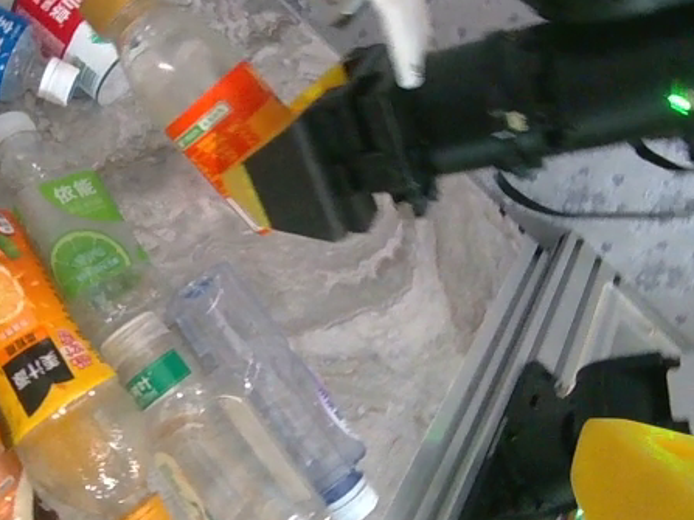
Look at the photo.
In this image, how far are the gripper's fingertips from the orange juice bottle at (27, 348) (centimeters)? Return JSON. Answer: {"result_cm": 25.7}
